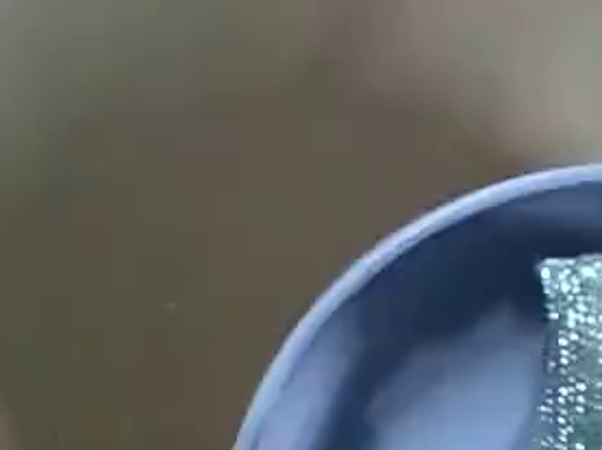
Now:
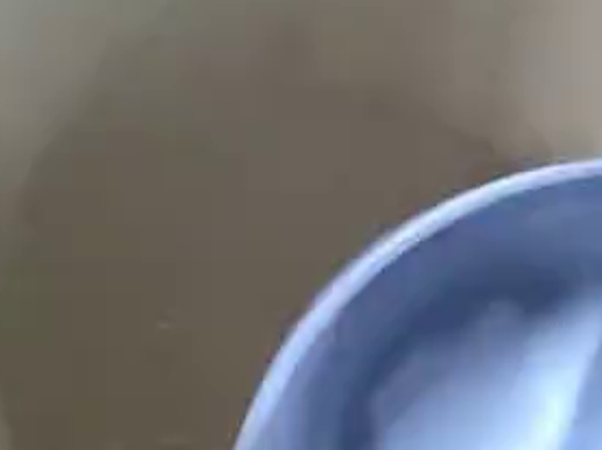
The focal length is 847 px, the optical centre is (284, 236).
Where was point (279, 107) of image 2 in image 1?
[288, 81]
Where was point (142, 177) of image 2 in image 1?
[149, 152]
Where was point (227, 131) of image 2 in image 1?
[235, 106]
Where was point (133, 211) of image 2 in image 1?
[141, 187]
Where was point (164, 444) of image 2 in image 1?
[172, 424]
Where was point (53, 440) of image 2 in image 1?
[60, 419]
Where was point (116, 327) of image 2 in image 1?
[123, 305]
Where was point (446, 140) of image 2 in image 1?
[458, 115]
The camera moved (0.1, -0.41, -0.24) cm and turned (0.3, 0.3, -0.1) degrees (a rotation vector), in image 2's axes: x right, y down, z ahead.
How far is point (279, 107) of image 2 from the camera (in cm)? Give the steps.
In image 1: (288, 81)
Lens distortion: small
Without the rotation = (288, 81) rotated by (-0.3, -0.3, 0.1) degrees = (284, 86)
Shift in y = 86 - 107 = -21 px
Pixels from centre = 86 - 236 = -150 px
Depth = (focal length * move down - pixels from centre * move ahead) / shift = (847 * (-0.41) - (-150) * (-0.24)) / (-21) = (-347.27 - 36) / (-21) = -383.27 / (-21) = 18.3 cm
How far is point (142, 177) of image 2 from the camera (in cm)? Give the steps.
In image 1: (149, 152)
Lens distortion: small
Without the rotation = (149, 152) rotated by (-0.3, -0.3, 0.1) degrees = (145, 156)
Shift in y = 156 - 177 = -21 px
Pixels from centre = 156 - 236 = -80 px
Depth = (focal length * move down - pixels from centre * move ahead) / shift = (847 * (-0.41) - (-80) * (-0.24)) / (-21) = (-347.27 - 19.2) / (-21) = -366.47 / (-21) = 17.5 cm
